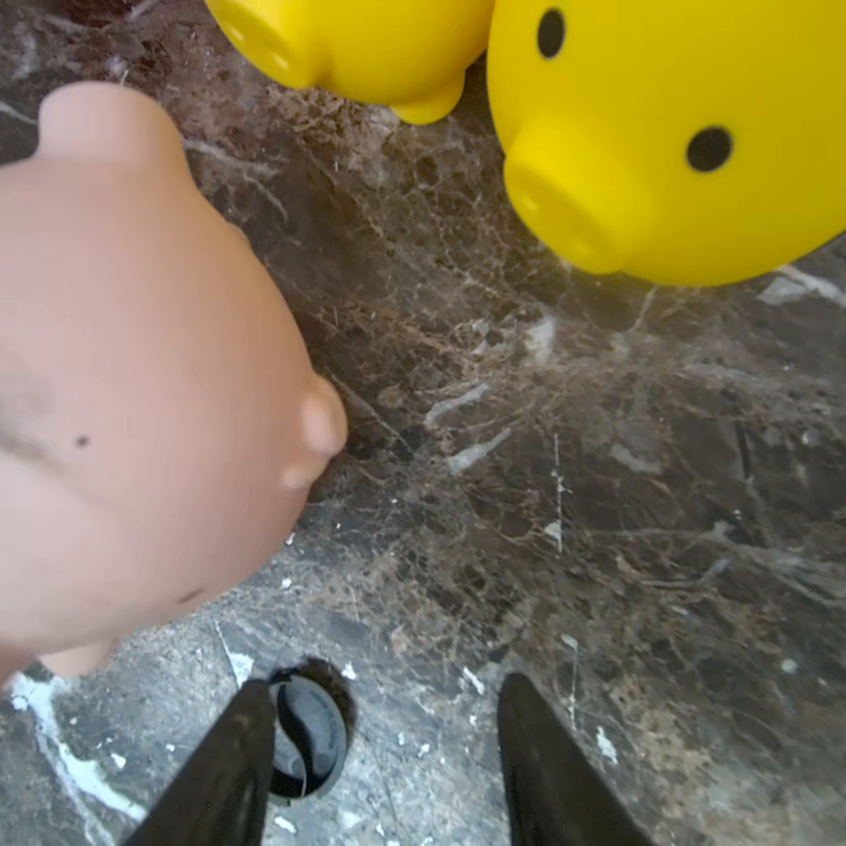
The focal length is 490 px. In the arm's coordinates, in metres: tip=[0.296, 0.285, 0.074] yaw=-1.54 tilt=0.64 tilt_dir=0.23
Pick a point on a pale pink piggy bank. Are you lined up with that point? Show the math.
Pale pink piggy bank: pixel (28, 419)
Where the gripper would land, going straight down: (415, 633)
Offset right in the image ~ -0.052 m
Offset up in the image ~ 0.049 m
Image right, in the arm's axes = (cos(yaw), sin(yaw)) = (cos(-1.54), sin(-1.54)) = (0.031, -1.000)
Image up, in the arm's axes = (-sin(yaw), cos(yaw)) = (1.000, 0.031)
Move = offset right * image right + offset up * image up = -0.052 * (0.031, -1.000) + 0.049 * (1.000, 0.031) = (0.047, 0.054) m
New position = tip + move = (0.296, 0.285) + (0.047, 0.054) = (0.343, 0.339) m
Distance to move = sqrt(0.047**2 + 0.054**2) = 0.072 m
Lined up (within 0.02 m)? 0.072 >= 0.02, so no
